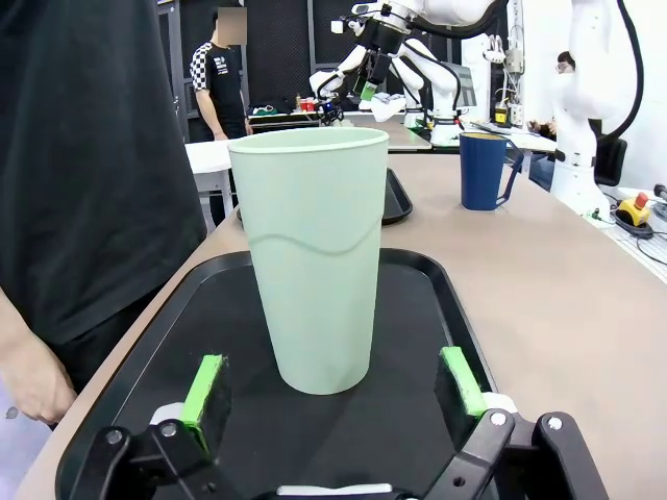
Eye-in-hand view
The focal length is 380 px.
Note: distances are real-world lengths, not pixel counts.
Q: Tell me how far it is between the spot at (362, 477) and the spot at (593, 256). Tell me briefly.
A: Straight line: 405 mm.
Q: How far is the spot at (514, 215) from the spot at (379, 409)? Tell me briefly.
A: About 435 mm, straight-line.
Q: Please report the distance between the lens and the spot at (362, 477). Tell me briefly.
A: Somewhere near 175 mm.
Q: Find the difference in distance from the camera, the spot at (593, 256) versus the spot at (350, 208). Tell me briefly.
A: 221 mm.
